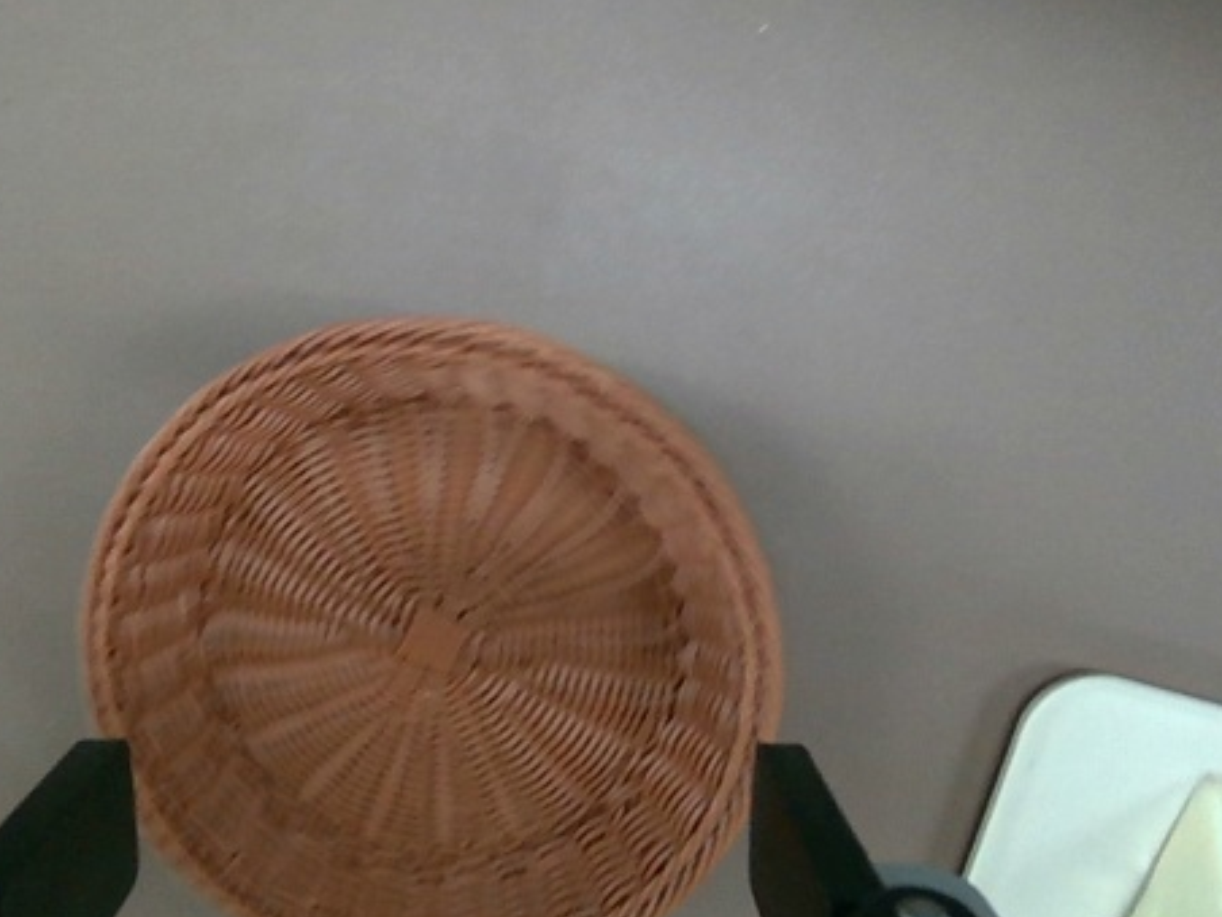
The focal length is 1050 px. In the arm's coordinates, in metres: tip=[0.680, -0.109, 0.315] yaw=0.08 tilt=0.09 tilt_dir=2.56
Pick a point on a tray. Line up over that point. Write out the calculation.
Tray: pixel (1093, 802)
Going straight down, the gripper lands at: (544, 464)
Gap right in the picture ≈ 0.250 m
Gap up in the picture ≈ -0.160 m
Picture right, in the arm's axes = (cos(yaw), sin(yaw)) = (cos(0.08), sin(0.08)) = (0.997, 0.080)
Picture up, in the arm's axes = (-sin(yaw), cos(yaw)) = (-0.080, 0.997)
Move = gap right × picture right + gap up × picture up = 0.250 × (0.997, 0.080) + (-0.160) × (-0.080, 0.997) = (0.262, -0.140) m
New position = tip + move = (0.680, -0.109) + (0.262, -0.140) = (0.942, -0.249) m
Distance to move = √(0.262² + (-0.140)²) = 0.297 m
Lined up before moving (within 0.02 m)? 0.297 ≥ 0.02, so no
